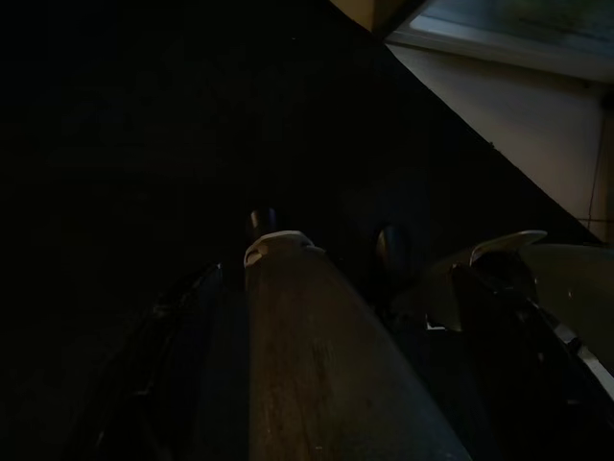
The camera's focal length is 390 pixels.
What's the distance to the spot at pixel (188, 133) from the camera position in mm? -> 649
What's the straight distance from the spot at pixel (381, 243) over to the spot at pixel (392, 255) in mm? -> 30
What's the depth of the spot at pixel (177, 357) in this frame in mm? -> 74
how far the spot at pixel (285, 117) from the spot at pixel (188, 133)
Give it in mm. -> 169
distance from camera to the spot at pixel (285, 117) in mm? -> 676
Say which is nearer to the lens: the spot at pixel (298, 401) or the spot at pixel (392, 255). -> spot at pixel (298, 401)
